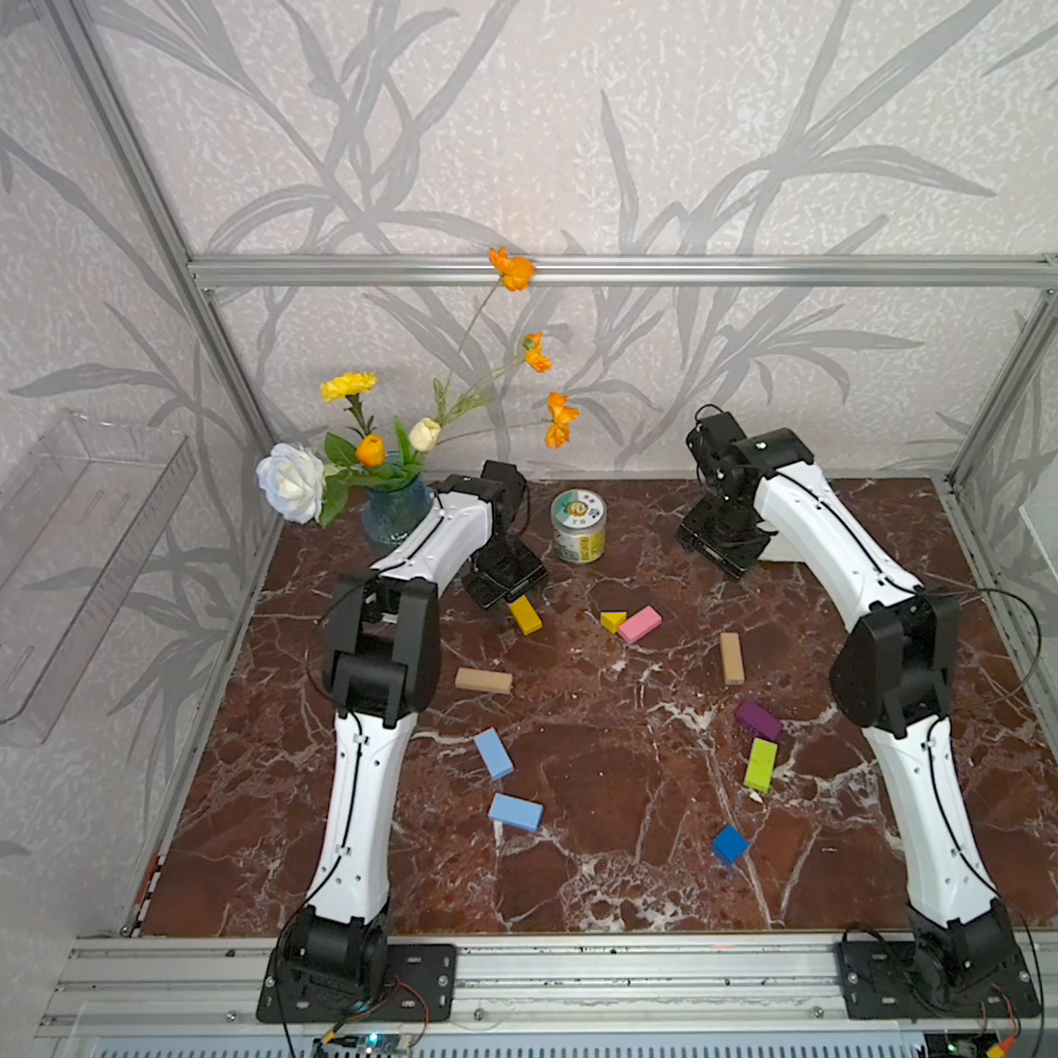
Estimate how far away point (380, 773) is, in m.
0.65
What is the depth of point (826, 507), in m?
0.68
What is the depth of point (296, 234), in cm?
94.3
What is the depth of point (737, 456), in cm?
73.9
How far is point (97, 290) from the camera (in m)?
0.82
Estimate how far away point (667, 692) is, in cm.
97.7
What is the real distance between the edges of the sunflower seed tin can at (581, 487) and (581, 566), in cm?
12.3
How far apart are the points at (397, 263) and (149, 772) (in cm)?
74.0
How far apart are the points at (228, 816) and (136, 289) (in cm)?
66.5
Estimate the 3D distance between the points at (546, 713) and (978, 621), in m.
0.65
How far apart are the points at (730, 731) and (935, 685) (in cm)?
34.5
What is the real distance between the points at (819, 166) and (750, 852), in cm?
84.2
